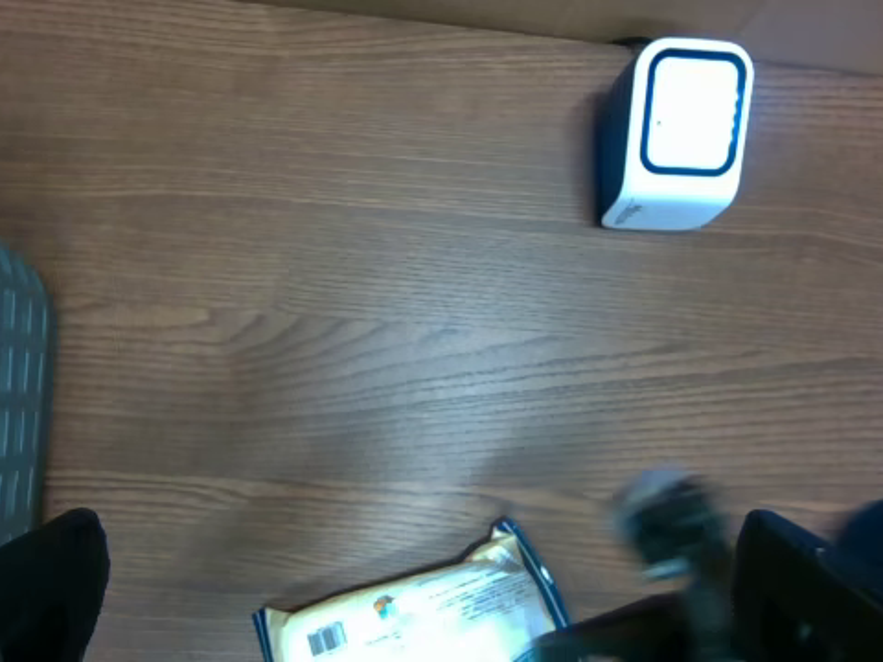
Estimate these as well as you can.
### Which side of the frame should the arm head for if it wants to touch the white barcode scanner: left or right?
A) left B) right
B

### In the camera image, does the white barcode scanner fail to be on the gripper's right?
A) no B) yes
A

